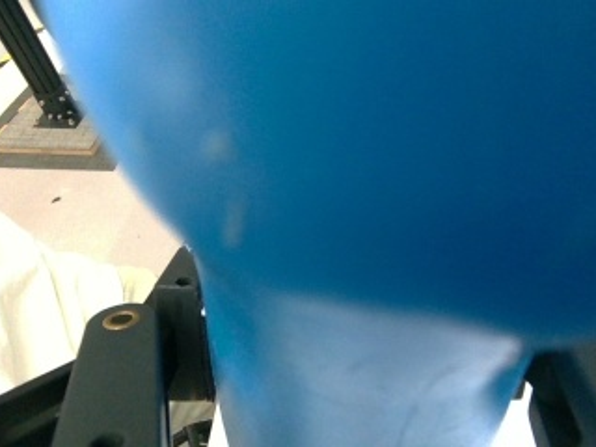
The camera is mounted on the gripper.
Please tell me the depth of the spot at pixel [2, 127] as seen from the camera. A rough figure will do. -> Roughly 1.4 m.
What's the depth to the spot at pixel [13, 155]? A rough figure will do. -> Roughly 1.3 m.
What's the z-distance of the spot at pixel [2, 88] from the camera? A rough figure will do. -> Roughly 1.6 m.
